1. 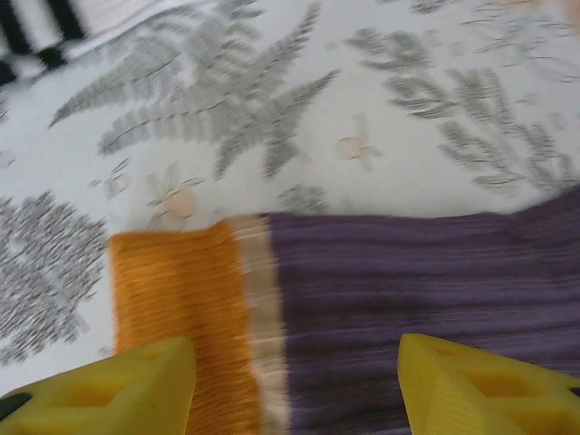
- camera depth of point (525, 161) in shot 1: 0.13 metres
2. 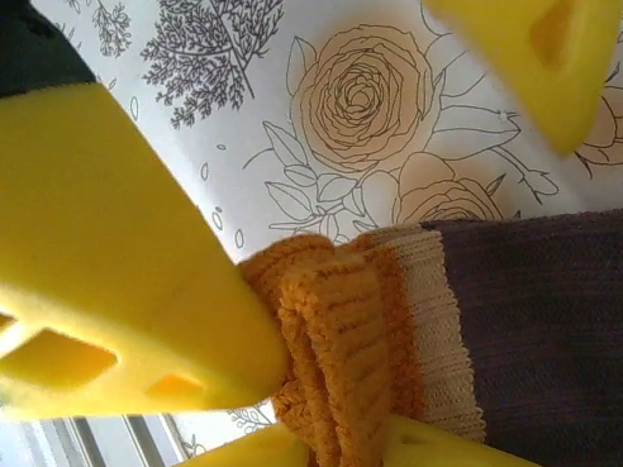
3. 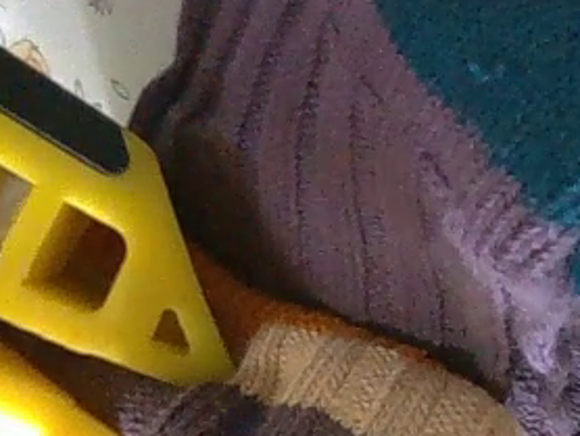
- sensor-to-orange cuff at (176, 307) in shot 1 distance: 0.12 metres
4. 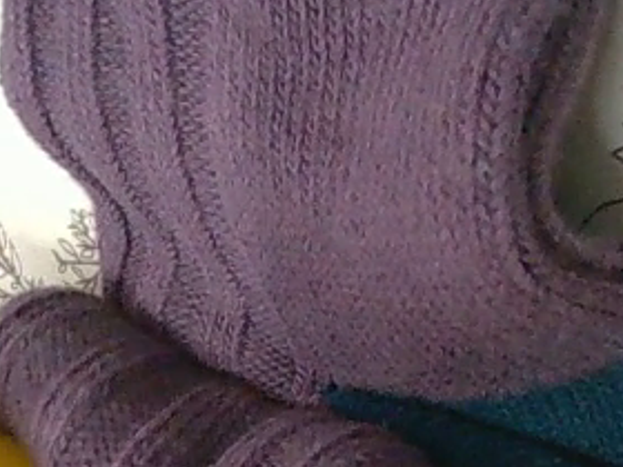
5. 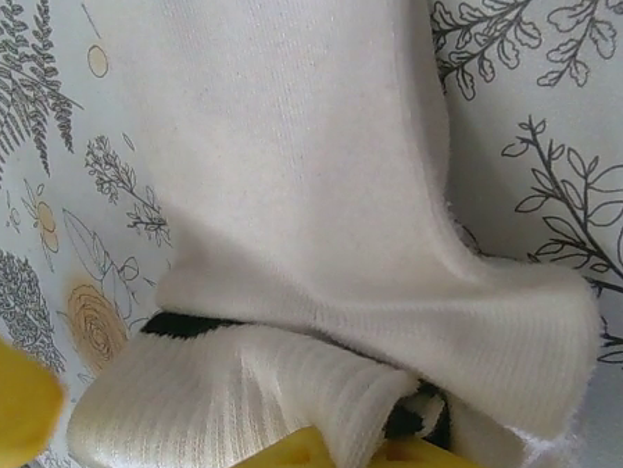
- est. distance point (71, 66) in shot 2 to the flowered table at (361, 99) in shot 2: 0.07 metres
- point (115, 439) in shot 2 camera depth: 0.18 metres
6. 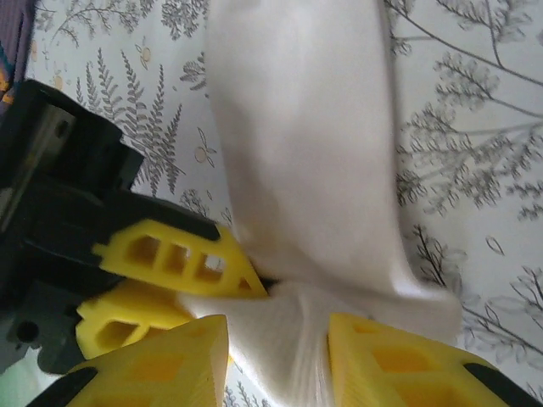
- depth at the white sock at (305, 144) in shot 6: 0.13 metres
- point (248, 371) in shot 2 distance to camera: 0.07 metres
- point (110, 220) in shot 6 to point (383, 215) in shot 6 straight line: 0.09 metres
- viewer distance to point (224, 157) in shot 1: 0.13 metres
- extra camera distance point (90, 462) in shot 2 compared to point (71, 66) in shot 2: 0.10 metres
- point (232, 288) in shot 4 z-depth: 0.10 metres
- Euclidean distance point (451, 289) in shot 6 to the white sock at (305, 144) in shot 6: 0.07 metres
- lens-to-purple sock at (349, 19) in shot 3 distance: 0.10 metres
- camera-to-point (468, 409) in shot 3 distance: 0.09 metres
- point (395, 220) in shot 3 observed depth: 0.10 metres
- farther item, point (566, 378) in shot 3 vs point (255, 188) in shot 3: Point (255, 188) in shot 3
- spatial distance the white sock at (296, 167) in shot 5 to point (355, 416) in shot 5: 0.04 metres
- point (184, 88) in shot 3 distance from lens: 0.12 metres
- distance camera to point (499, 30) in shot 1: 0.14 metres
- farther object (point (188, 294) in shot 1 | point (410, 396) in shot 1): Point (188, 294) in shot 1
